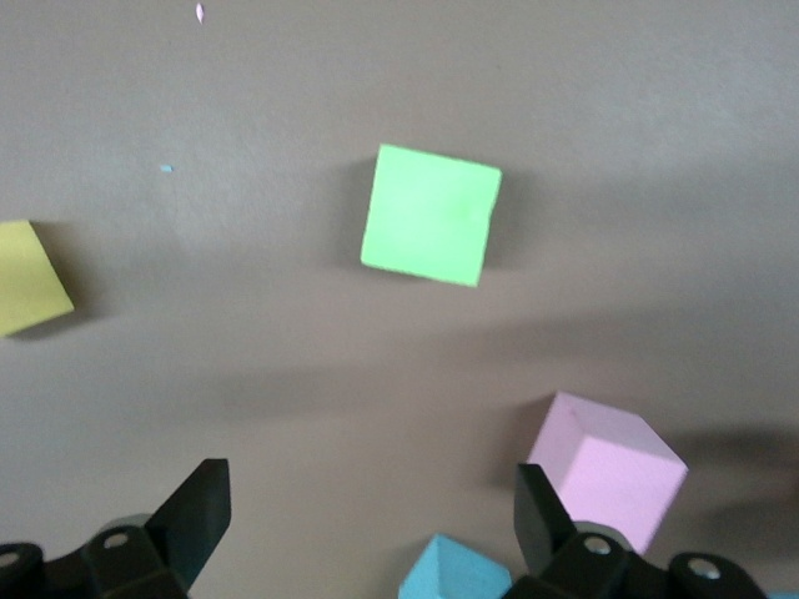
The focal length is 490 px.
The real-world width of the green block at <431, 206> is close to 2.3 inches.
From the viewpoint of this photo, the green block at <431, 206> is 9.4 inches away.
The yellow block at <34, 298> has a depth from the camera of 11.7 inches.
